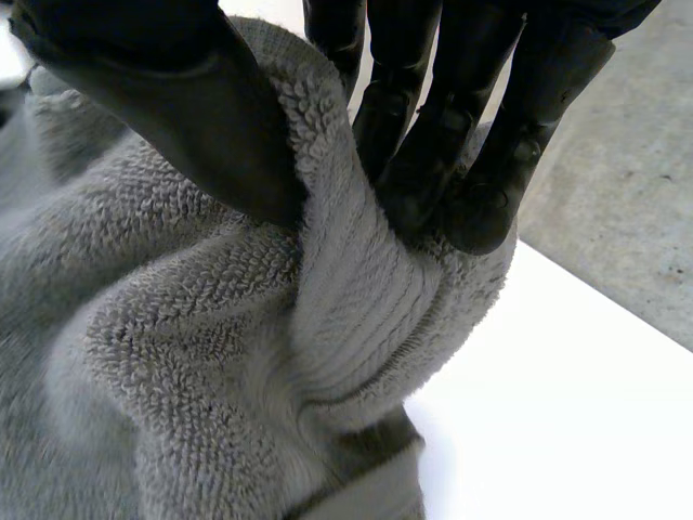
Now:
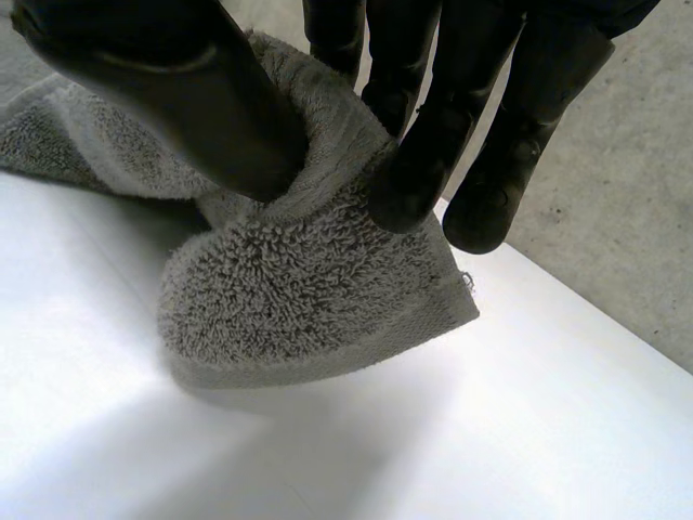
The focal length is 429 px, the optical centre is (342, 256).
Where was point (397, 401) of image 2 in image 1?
out of view
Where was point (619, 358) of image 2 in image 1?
out of view
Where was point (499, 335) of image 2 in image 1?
[617, 440]
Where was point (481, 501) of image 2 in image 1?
out of view
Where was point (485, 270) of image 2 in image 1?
[595, 349]
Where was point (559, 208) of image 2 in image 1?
[680, 268]
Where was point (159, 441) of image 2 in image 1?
out of view
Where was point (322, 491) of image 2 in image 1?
out of view
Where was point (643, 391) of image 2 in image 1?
out of view
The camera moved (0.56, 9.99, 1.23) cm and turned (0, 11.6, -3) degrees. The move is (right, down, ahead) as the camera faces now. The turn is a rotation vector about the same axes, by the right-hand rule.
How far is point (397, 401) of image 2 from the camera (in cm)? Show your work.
Same point in image 1: out of view, so can't triangulate
Depth by eye ~ 27.7 cm
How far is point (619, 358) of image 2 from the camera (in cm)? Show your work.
Same point in image 1: out of view, so can't triangulate
Depth by eye ~ 47.8 cm
